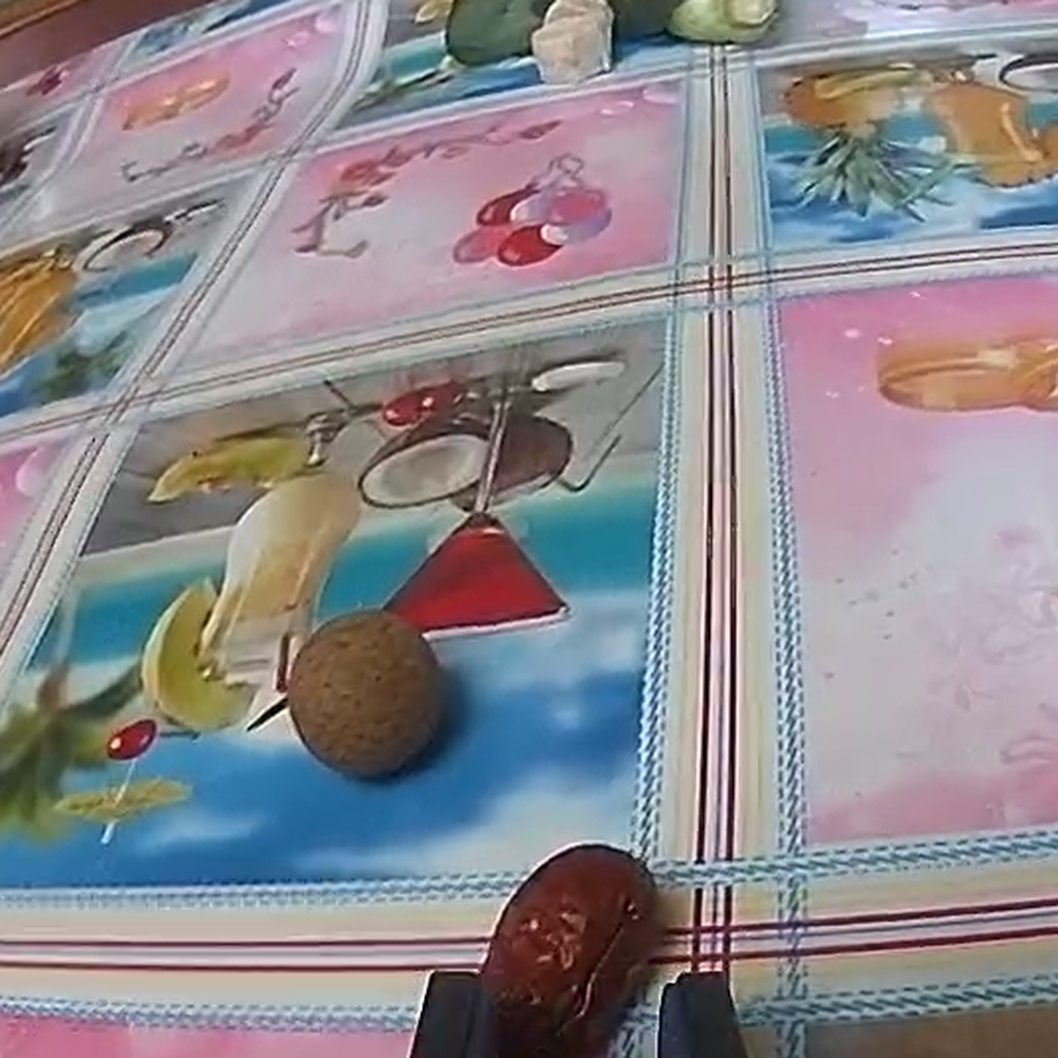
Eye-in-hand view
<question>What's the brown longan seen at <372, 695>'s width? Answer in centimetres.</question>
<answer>roughly 2.3 cm</answer>
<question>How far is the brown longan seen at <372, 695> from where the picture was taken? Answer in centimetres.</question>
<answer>roughly 16.3 cm</answer>
